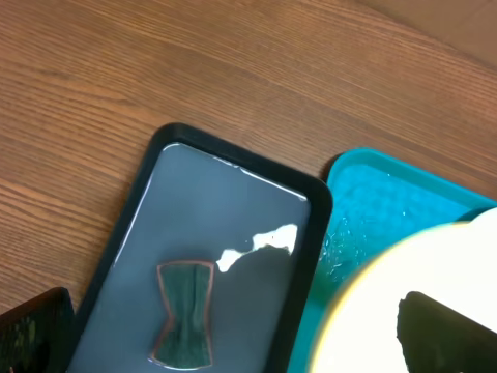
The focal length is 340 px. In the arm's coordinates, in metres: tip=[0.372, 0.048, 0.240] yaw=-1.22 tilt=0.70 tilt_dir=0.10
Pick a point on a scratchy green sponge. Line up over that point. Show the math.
Scratchy green sponge: at (183, 348)
Spot straight below the gripper: (184, 275)
Gap right in the image ≈ 0.002 m
Gap up in the image ≈ -0.067 m
Image right, in the arm's axes = (cos(yaw), sin(yaw)) = (cos(-1.22), sin(-1.22)) = (0.344, -0.939)
Image up, in the arm's axes = (-sin(yaw), cos(yaw)) = (0.939, 0.344)
Move = gap right × image right + gap up × image up = 0.002 × (0.344, -0.939) + (-0.067) × (0.939, 0.344) = (-0.062, -0.025) m
Target = tip + move = (0.372, 0.048) + (-0.062, -0.025) = (0.310, 0.023) m
Distance to move = √((-0.062)² + (-0.025)²) = 0.067 m
Lined up already (within 0.02 m)? 0.067 ≥ 0.02, so no
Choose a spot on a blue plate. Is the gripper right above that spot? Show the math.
Blue plate: at (395, 200)
Spot straight below the gripper: (184, 275)
Gap right in the image ≈ 0.238 m
Gap up in the image ≈ 0.084 m
Image right, in the arm's axes = (cos(yaw), sin(yaw)) = (cos(-1.22), sin(-1.22)) = (0.344, -0.939)
Image up, in the arm's axes = (-sin(yaw), cos(yaw)) = (0.939, 0.344)
Move = gap right × image right + gap up × image up = 0.238 × (0.344, -0.939) + 0.084 × (0.939, 0.344) = (0.161, -0.195) m
Target = tip + move = (0.372, 0.048) + (0.161, -0.195) = (0.533, -0.147) m
Distance to move = √(0.161² + (-0.195)²) = 0.253 m
Lined up (within 0.02 m)? 0.253 ≥ 0.02, so no
